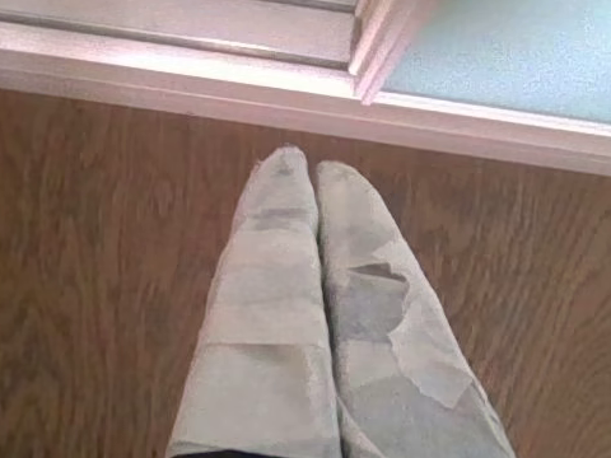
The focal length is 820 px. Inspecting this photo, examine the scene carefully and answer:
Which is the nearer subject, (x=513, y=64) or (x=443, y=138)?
(x=513, y=64)

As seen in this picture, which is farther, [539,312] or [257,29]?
[539,312]

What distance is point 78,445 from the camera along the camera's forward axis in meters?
0.564

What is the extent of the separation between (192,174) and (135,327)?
11.9cm

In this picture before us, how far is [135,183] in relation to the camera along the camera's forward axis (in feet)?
1.944

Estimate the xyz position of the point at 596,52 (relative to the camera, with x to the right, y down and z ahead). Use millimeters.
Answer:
(160, -97, 465)

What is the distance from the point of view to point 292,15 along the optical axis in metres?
0.556

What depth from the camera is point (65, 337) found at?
0.573 m

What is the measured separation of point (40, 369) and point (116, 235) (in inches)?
4.33

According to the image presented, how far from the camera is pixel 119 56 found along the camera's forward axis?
1.767ft

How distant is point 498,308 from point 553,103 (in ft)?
0.521

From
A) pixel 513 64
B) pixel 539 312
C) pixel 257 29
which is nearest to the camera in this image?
pixel 513 64

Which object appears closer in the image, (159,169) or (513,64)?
(513,64)

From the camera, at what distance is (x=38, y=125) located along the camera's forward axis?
1.934 ft

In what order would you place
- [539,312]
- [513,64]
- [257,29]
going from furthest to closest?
[539,312]
[257,29]
[513,64]

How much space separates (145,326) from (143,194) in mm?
97

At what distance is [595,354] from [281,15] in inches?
13.22

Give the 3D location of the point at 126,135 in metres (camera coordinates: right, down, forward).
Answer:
(-0.132, -0.069, 0.597)

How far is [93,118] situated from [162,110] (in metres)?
0.051

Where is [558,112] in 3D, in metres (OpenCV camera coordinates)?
(0.169, -0.078, 0.563)

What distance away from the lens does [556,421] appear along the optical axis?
0.609 m

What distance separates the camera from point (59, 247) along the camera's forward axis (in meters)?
0.580

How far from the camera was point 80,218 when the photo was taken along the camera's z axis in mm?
585
